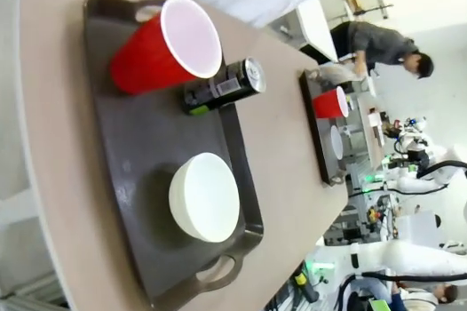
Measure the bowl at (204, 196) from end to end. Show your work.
True size: about 10.7 cm
Edges: (204, 153), (204, 241)
Size in the image = 241 - 153 = 88 px
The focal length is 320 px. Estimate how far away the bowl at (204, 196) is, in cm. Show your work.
Distance from the camera = focal length * true size / size in the image = 320 * 10.7 / 88 = 38.9 cm
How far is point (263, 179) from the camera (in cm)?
65.4
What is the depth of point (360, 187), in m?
2.844
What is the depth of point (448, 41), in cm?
345.1
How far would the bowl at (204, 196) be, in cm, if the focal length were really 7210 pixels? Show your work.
Distance from the camera = focal length * true size / size in the image = 7210 * 10.7 / 88 = 876.7 cm
